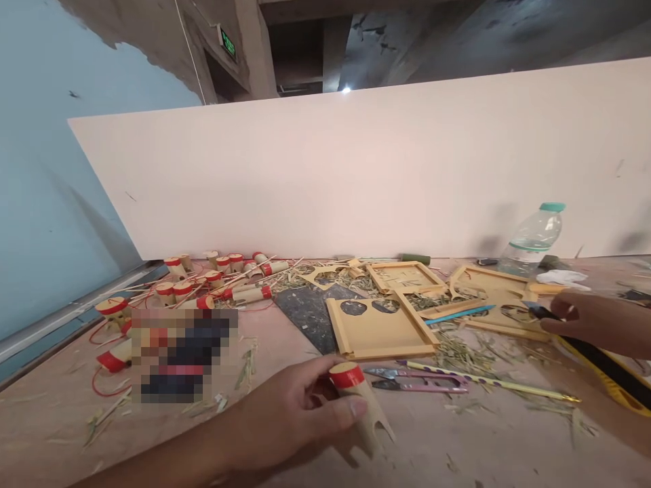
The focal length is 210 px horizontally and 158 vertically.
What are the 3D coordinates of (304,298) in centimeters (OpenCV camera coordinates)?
(-4.6, 15.0, 43.2)

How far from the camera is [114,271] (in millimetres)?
699

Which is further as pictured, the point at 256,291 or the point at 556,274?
the point at 556,274

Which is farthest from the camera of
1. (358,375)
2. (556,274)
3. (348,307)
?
(556,274)

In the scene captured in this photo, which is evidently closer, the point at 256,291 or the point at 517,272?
the point at 256,291

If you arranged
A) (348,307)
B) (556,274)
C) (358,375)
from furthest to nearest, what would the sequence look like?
(556,274), (348,307), (358,375)

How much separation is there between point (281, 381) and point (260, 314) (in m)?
0.21

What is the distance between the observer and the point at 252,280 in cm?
49.5

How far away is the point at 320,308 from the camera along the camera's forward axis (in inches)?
15.76

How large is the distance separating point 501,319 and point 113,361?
608 mm

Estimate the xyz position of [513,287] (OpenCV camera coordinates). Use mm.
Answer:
(383, 118, 469)

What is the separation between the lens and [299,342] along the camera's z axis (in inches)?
12.93

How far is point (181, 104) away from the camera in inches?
46.58

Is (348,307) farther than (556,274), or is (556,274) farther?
(556,274)

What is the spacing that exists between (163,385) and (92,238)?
2.367 feet

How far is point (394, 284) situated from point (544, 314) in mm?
220

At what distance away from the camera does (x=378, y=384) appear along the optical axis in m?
0.27

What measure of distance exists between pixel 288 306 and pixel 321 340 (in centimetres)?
11.1

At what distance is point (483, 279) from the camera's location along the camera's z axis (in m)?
0.50

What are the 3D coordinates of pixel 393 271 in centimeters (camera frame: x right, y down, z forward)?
(16.5, 9.2, 53.6)

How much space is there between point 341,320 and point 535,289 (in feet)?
1.33

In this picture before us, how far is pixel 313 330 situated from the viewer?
13.84 inches

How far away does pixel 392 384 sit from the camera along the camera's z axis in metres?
0.27
